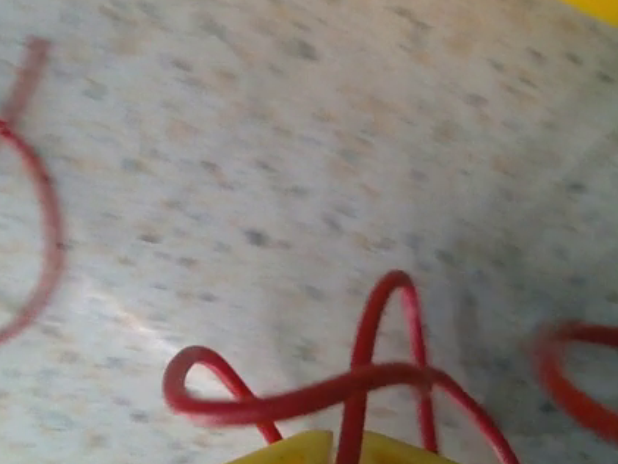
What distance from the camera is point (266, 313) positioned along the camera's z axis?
0.373 ft

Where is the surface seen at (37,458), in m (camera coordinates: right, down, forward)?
(-0.060, 0.051, 0.128)

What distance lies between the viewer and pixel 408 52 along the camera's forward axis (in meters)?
0.105

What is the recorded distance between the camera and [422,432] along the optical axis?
10.6 centimetres

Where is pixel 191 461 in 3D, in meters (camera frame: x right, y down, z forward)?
(-0.024, 0.048, 0.119)

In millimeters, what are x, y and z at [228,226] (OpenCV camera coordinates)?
(-16, -1, 115)

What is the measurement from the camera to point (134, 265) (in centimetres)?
12.0

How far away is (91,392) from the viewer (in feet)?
0.407

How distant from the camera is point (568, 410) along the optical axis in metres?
0.101

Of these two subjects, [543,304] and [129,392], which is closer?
[543,304]

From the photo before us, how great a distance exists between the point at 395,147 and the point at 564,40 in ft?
0.112

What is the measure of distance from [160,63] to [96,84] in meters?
0.015

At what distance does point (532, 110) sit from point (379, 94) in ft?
0.090

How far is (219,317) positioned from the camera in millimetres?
116

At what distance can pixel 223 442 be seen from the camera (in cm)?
11.7

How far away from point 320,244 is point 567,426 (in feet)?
0.184

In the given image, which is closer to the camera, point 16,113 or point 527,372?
point 527,372

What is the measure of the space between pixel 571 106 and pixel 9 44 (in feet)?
0.374

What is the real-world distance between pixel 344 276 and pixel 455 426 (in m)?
0.035

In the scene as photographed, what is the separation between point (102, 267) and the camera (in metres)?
0.122

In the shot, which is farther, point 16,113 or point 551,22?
point 16,113
